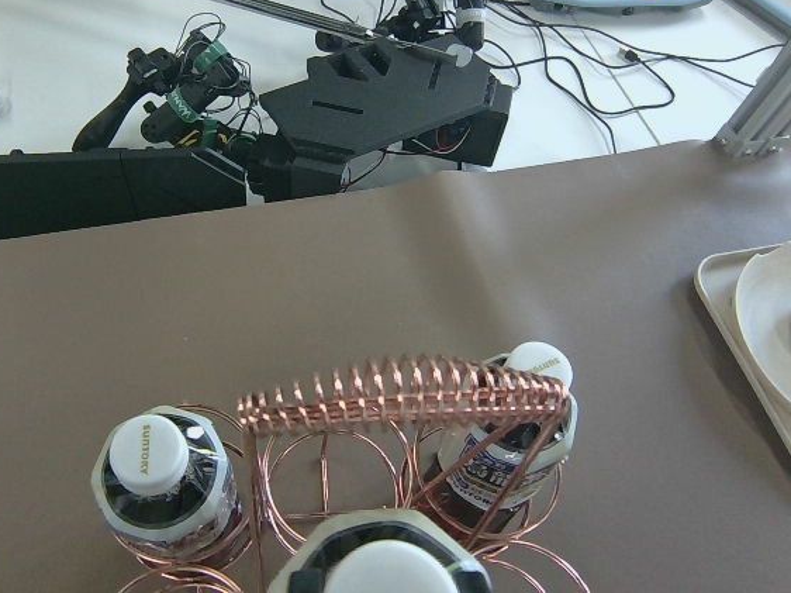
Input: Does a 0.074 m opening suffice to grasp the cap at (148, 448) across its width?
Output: Yes
